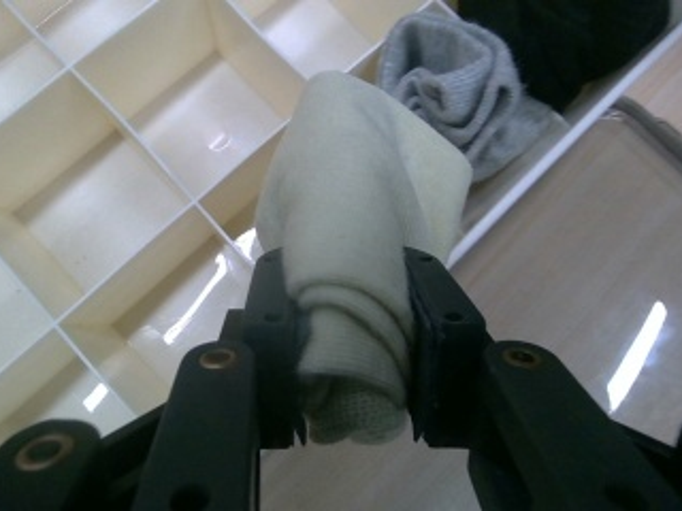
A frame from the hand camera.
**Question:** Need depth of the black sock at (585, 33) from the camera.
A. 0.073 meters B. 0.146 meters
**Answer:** B.

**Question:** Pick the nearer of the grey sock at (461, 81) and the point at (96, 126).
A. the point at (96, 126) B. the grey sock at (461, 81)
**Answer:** B.

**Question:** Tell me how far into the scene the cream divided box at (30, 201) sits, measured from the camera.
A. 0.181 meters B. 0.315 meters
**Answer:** A.

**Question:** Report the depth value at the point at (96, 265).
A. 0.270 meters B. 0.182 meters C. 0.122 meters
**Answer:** B.

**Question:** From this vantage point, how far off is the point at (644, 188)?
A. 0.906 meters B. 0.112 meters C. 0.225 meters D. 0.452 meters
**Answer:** C.

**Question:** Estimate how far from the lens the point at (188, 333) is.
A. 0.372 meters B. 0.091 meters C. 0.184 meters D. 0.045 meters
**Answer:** C.

